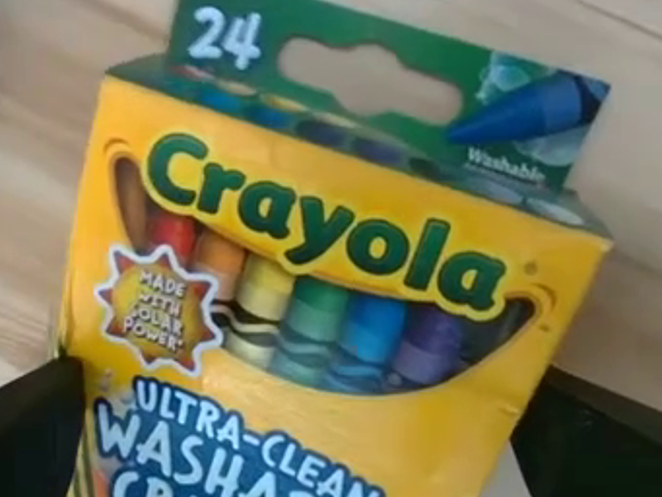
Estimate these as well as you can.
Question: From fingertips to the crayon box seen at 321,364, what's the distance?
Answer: The crayon box seen at 321,364 is 20 millimetres away.

